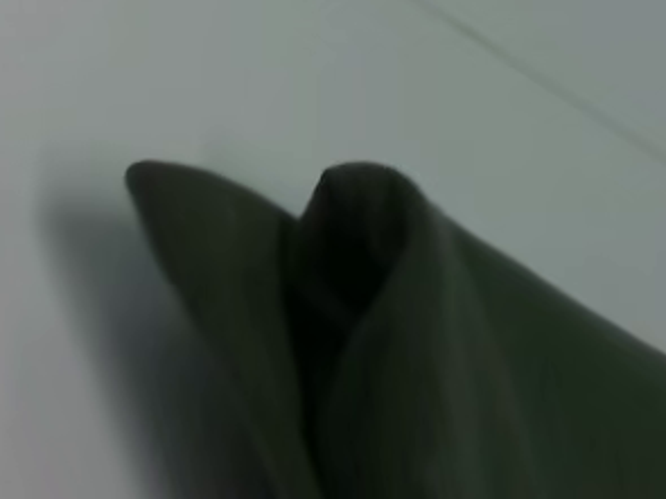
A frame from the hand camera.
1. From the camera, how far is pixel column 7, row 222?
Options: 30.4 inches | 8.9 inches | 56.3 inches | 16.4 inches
8.9 inches
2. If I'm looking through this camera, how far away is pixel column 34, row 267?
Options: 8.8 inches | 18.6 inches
8.8 inches
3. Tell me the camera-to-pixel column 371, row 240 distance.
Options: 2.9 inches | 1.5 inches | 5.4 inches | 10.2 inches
10.2 inches
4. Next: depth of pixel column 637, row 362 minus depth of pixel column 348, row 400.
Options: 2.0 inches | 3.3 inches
3.3 inches
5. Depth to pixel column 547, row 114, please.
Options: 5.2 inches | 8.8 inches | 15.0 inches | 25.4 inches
15.0 inches
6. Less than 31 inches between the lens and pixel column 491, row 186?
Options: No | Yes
Yes
